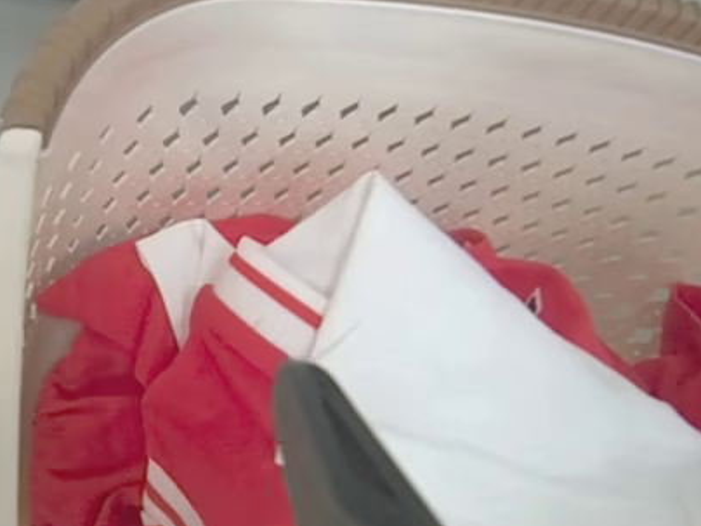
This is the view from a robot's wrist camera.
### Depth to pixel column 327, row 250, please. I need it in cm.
It's 22.5 cm away.

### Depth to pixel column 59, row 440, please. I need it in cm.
It's 24.0 cm away.

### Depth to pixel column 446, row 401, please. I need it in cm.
It's 21.9 cm away.

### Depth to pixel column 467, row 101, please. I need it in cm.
It's 27.4 cm away.

